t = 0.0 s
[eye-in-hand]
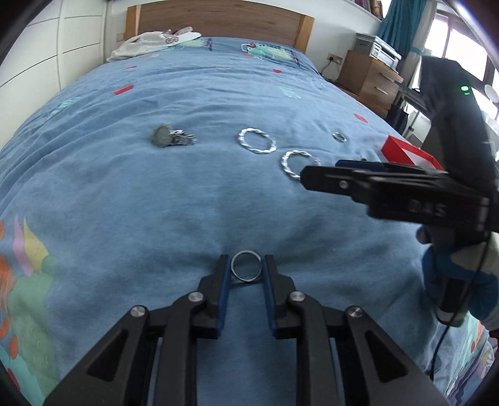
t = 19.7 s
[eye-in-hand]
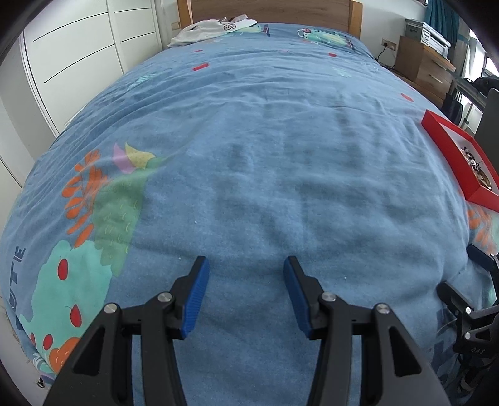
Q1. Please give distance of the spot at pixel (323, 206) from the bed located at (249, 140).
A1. Roughly 97 millimeters.

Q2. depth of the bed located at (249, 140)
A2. Roughly 183 millimeters.

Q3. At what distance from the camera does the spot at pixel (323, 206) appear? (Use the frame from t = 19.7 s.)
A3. Roughly 140 millimeters.

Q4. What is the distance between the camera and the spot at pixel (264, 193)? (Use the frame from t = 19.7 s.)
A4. Roughly 149 millimeters.

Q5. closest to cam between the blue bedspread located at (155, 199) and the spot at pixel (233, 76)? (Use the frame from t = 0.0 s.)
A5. The blue bedspread located at (155, 199).

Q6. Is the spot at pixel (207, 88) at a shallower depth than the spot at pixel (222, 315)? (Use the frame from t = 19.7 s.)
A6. Nope.

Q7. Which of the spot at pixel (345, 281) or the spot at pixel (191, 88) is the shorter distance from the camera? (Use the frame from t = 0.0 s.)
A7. The spot at pixel (345, 281).

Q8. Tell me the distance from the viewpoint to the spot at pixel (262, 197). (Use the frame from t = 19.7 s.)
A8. Roughly 148 millimeters.

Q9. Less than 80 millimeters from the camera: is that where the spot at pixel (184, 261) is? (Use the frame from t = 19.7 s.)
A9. Nope.

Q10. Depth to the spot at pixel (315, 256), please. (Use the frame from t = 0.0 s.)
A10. Roughly 123 millimeters.

